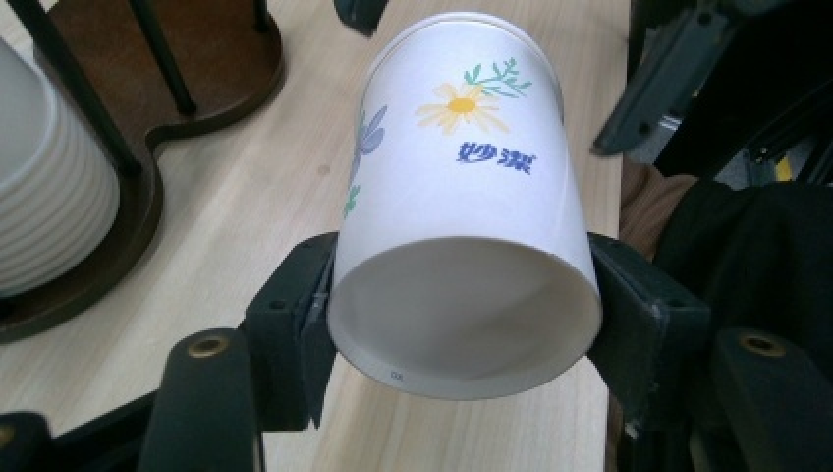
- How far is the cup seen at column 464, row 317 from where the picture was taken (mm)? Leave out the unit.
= 72
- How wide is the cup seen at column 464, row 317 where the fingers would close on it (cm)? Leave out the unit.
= 4
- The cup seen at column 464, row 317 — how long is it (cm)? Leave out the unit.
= 9
